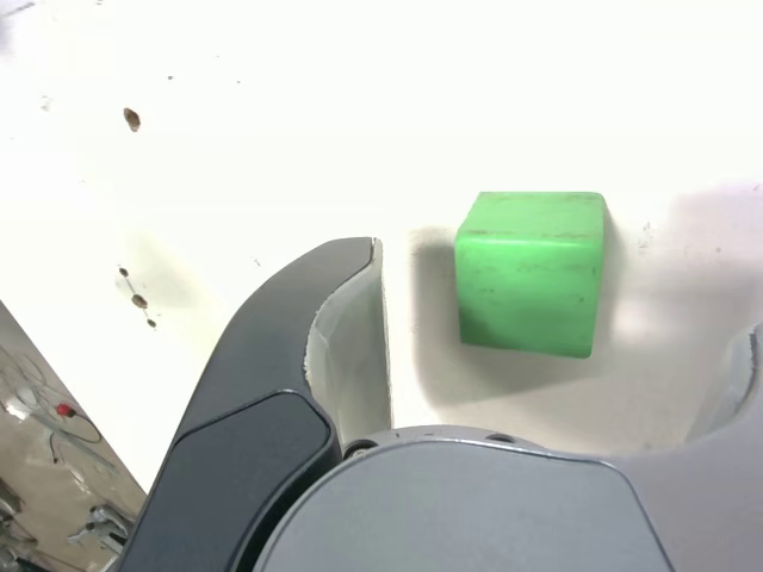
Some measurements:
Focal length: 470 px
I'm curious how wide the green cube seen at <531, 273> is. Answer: 3.9 centimeters.
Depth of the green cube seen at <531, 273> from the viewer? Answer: 12.8 centimeters.
